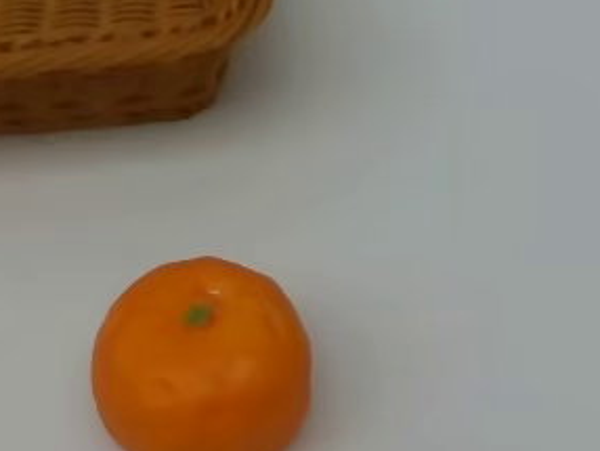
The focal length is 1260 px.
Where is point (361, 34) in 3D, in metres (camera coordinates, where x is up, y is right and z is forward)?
(0.086, 0.028, 0.568)

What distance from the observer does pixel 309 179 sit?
51.1cm

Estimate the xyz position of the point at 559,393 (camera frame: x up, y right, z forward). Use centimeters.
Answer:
(-5.8, 9.0, 43.3)

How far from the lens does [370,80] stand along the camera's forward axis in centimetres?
54.7

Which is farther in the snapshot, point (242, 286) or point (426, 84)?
point (426, 84)

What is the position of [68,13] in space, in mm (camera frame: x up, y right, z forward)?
(95, -104, 578)

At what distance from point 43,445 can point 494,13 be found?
0.914 ft

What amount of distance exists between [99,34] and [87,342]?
0.378 ft

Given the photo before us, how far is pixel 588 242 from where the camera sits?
1.565 ft

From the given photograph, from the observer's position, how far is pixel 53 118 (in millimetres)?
531

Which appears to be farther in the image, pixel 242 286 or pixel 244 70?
pixel 244 70

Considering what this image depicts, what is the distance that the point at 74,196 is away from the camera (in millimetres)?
514

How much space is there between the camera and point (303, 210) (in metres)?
0.500

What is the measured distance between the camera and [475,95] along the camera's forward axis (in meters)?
0.536

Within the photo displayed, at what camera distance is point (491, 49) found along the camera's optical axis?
1.820 feet

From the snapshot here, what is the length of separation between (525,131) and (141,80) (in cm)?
15.8

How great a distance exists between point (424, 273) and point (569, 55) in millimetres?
140

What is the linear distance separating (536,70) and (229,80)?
0.134 metres

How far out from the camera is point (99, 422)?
44.2 centimetres

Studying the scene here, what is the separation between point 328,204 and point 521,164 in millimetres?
81
